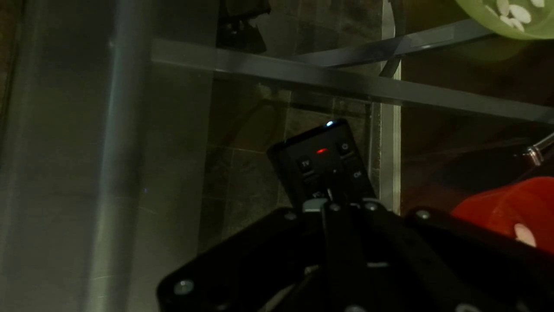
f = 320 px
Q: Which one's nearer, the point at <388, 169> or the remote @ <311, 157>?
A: the remote @ <311, 157>
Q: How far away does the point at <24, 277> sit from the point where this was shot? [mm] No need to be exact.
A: 162mm
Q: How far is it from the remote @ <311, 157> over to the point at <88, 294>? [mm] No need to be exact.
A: 144mm
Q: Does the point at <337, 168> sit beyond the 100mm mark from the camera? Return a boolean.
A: true
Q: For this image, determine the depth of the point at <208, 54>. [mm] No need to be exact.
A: 208mm
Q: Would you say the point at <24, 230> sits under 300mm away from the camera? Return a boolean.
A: true
